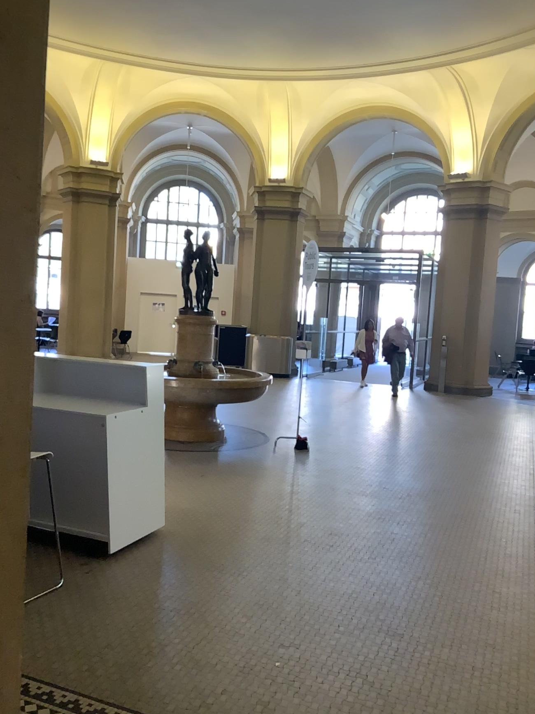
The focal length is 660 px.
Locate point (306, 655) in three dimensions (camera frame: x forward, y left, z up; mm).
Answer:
(3072, -181, -1375)

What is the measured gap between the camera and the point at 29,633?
122 inches

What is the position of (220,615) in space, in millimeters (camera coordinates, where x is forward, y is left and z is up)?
(3397, 241, -1319)

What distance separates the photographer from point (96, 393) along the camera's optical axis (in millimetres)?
4751

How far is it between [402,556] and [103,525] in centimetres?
195

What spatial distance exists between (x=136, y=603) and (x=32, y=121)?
2.67 metres

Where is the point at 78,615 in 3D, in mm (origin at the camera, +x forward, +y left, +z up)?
(3315, 945, -1290)

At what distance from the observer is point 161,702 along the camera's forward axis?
266 cm

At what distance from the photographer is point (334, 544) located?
4.51m

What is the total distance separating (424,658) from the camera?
3.12 meters

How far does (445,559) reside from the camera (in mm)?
4388

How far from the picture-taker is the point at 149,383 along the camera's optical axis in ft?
15.6

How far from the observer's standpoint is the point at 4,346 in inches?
62.1

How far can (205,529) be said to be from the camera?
4.66m

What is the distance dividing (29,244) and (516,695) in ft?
8.89

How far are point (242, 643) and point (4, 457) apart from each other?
1.96 metres

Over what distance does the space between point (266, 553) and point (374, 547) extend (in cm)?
77
